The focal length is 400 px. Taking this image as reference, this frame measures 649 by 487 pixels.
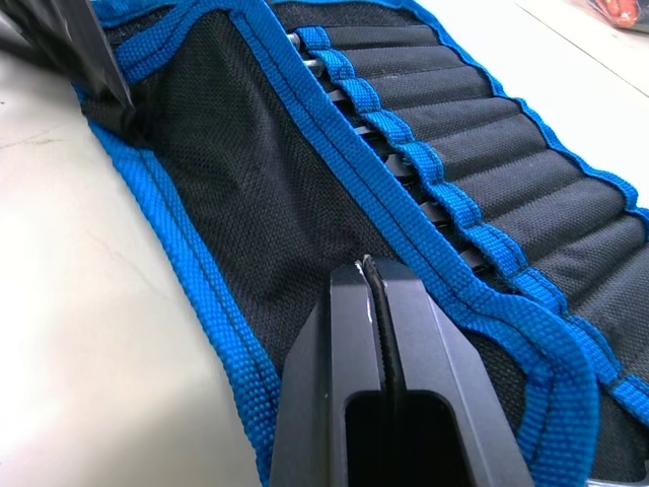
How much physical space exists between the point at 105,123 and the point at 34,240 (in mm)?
42

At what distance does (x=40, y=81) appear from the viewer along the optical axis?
0.119 meters

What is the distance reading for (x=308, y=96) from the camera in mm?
117

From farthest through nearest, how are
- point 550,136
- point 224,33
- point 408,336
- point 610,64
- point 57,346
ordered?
point 610,64 > point 550,136 > point 224,33 > point 57,346 > point 408,336

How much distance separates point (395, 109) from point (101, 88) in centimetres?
9.3

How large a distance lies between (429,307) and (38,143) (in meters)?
0.114

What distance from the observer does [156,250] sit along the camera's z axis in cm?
10.2

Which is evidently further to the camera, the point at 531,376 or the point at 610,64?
the point at 610,64

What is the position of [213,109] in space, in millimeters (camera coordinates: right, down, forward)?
(-33, -40, 118)

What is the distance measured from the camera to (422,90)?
0.495ft

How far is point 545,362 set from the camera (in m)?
0.085

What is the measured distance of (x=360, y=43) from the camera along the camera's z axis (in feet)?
0.511

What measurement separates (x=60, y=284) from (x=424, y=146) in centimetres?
10.7

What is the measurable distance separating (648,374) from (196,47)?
15.3cm

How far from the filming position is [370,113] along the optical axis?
0.129m

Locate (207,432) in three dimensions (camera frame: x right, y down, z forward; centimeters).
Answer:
(-2.4, 3.9, 8.0)

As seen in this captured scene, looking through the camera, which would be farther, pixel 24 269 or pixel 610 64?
pixel 610 64

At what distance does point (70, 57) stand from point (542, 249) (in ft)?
0.488

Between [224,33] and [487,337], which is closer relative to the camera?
[487,337]

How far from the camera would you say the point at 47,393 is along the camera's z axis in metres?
0.080

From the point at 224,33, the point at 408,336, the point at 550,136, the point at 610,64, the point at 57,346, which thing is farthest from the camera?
the point at 610,64

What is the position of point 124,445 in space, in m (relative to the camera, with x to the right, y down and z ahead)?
(-0.040, 0.041, 0.078)

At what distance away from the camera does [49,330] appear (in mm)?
87
